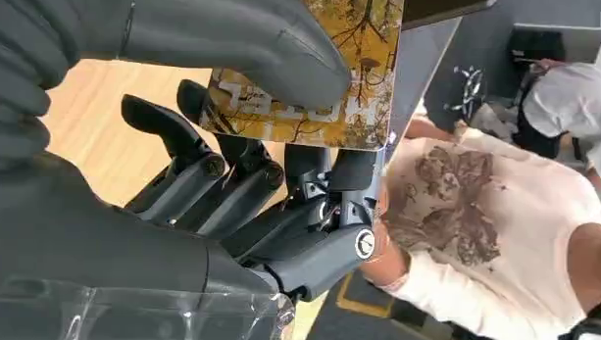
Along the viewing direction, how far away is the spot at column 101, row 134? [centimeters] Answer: about 31.9 cm
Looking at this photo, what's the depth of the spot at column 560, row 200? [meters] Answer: about 0.743 m
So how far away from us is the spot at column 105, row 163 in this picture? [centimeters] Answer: about 32.8 cm
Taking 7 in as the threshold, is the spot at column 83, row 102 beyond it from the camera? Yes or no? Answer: yes
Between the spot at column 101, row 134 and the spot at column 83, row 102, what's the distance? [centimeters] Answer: about 2.7 cm
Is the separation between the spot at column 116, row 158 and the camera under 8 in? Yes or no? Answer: no
